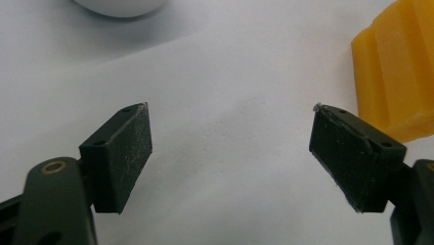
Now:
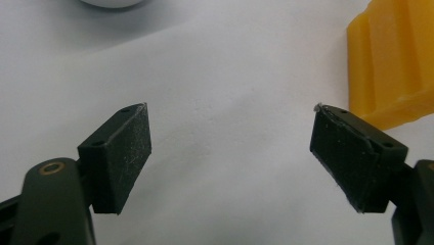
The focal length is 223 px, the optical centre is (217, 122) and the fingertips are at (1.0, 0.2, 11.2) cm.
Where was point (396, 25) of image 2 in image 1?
[407, 40]
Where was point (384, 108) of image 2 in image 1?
[400, 124]
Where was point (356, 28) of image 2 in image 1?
[362, 43]
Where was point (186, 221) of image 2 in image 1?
out of view
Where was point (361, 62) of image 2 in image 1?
[370, 77]
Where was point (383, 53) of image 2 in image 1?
[394, 69]
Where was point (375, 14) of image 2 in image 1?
[381, 30]
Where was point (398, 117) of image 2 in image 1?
[413, 133]
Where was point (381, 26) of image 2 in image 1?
[389, 41]
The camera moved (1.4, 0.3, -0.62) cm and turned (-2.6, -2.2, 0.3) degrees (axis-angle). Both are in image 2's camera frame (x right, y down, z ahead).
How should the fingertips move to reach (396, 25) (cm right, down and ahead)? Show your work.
Match in image 1: (407, 40)
Lens distortion: small
Without the rotation = (407, 40) rotated by (2.6, 2.2, -0.3) degrees = (426, 24)
Shift in x = 426 - 396 = 30 px
Pixels from centre = 426 - 217 = 209 px
Depth = (focal length * move right - pixels from centre * move ahead) / shift = (223 * 1.4 - 209 * (-0.62)) / 30 = (312.2 - (-129.58)) / 30 = 441.78 / 30 = 14.7 cm
Right of the camera ~ 12.0 cm
Down from the camera ~ -6.5 cm
From the fingertips = (right, down, depth) - fingertips = (12.0, -6.5, 14.7) - (1.0, 0.2, 11.2) = (11.0, -6.7, 3.5) cm
Between the fingers? no
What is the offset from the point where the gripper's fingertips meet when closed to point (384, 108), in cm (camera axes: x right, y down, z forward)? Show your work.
Match in image 1: (400, 124)
Lens distortion: small
Without the rotation = (400, 124) rotated by (2.6, 2.2, -0.3) degrees = (415, 113)
Shift in x = 415 - 384 = 31 px
Pixels from centre = 415 - 217 = 198 px
Depth = (focal length * move right - pixels from centre * move ahead) / shift = (223 * 1.4 - 198 * (-0.62)) / 31 = (312.2 - (-122.76)) / 31 = 434.96 / 31 = 14.0 cm
Right of the camera = (x - centre x) * depth / focal length = (384 - 217) * 14.0 / 223 = 10.5 cm
Down from the camera = (y - centre y) * depth / focal length = (108 - 122) * 14.0 / 223 = -0.9 cm
From the fingertips = (right, down, depth) - fingertips = (10.5, -0.9, 14.0) - (1.0, 0.2, 11.2) = (9.5, -1.1, 2.8) cm
Between the fingers? no
